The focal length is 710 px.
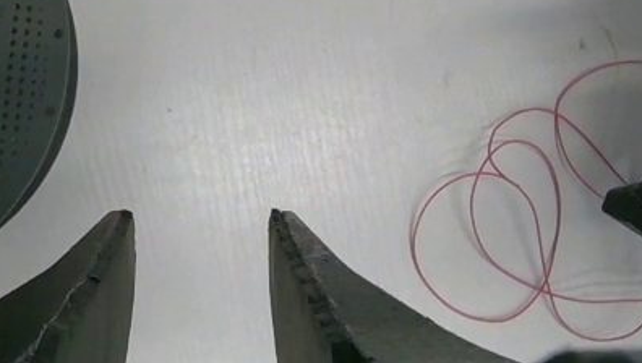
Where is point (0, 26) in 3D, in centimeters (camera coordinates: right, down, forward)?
(-12.3, -5.9, 24.9)

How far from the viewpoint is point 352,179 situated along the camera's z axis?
35.9 cm

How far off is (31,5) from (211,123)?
111 millimetres

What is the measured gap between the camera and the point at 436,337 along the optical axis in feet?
0.280

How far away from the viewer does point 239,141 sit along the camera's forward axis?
343 millimetres

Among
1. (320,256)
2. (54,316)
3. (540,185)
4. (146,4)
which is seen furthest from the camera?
(540,185)

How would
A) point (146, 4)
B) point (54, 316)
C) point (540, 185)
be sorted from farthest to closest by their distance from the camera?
point (540, 185), point (146, 4), point (54, 316)

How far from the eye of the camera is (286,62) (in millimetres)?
348

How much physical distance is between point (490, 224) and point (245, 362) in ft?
0.473

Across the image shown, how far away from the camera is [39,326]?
0.080 m

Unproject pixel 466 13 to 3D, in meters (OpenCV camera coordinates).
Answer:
(0.073, -0.087, 0.372)

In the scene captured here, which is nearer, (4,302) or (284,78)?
(4,302)

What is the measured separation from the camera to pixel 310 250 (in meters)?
0.118

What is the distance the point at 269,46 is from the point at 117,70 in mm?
76

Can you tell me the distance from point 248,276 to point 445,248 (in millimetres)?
102

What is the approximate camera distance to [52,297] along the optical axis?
9.1cm

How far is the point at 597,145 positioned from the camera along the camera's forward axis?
394mm

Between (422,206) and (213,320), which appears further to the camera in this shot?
(422,206)

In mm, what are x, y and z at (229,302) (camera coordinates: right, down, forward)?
(-47, 60, 345)

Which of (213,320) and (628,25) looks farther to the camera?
(628,25)

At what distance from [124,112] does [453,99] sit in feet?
0.550

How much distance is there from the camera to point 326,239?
357 mm

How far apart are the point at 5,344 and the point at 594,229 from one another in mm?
367
